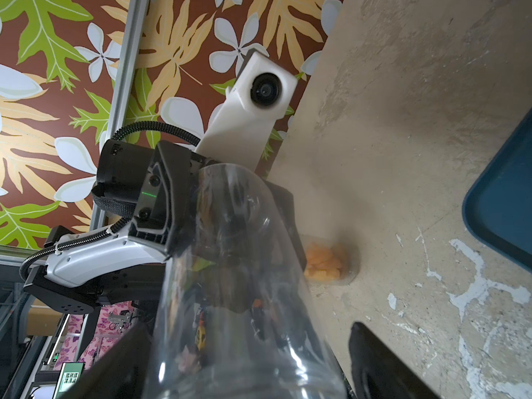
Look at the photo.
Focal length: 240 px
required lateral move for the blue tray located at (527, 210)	Right.
